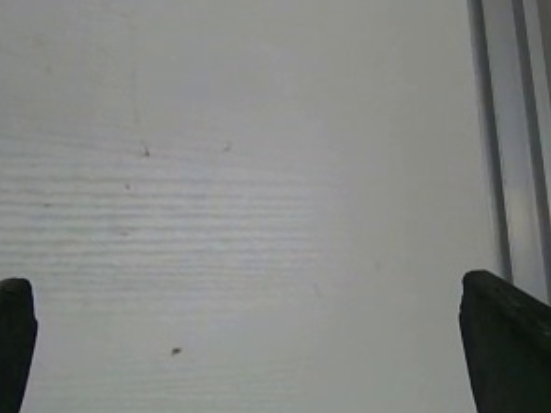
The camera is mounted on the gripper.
[request] How much distance separates the camera from the point at 359,159? Tell me briefly.
[reply] Approximately 363 millimeters.
[request] From the camera's point of view, is the metal rail at 503,79 or the point at 230,210 farther away? Answer in a sentence.
[reply] The metal rail at 503,79 is the more distant one.
[request] How far apart are the metal rail at 503,79 and the point at 53,367 in real space, point to point? Tell me briefly.
[reply] Roughly 283 millimeters.
